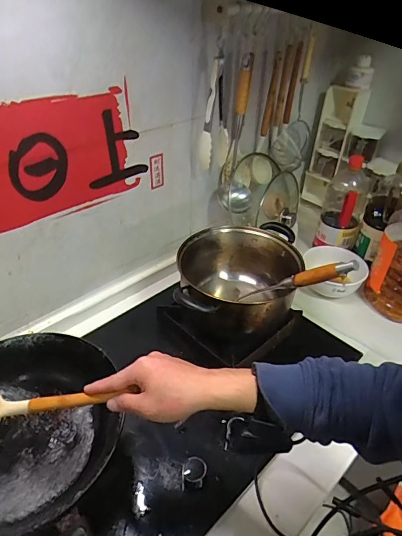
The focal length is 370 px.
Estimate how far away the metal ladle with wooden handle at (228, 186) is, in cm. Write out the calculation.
Edges: (243, 55), (241, 213)
Physical size ≈ 37.3 cm
Size in the image = √((243 - 241)² + (213 - 55)²) = 158 px
Distance from the camera = focal length × physical size / size in the image = 370 × 37.3 / 158 = 87.3 cm
